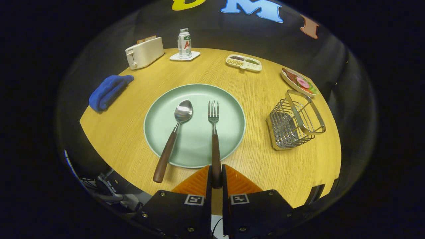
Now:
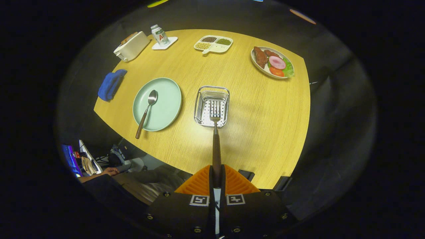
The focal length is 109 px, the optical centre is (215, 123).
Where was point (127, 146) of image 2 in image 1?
[118, 180]
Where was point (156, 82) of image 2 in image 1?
[188, 90]
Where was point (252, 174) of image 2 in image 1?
[323, 188]
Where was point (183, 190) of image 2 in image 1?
on the gripper
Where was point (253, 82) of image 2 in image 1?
[297, 100]
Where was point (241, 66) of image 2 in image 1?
[280, 85]
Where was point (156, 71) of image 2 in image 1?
[180, 80]
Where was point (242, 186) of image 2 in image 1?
on the gripper
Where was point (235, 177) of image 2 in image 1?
on the gripper
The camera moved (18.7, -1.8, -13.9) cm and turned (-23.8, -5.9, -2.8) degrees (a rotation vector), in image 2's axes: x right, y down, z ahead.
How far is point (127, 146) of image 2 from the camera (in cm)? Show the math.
Same point in image 1: (118, 180)
Lens distortion: too large to triangulate
Depth ≈ 74.4 cm
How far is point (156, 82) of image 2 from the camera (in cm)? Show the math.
Same point in image 1: (188, 90)
Lens distortion: too large to triangulate
Depth ≈ 34.4 cm
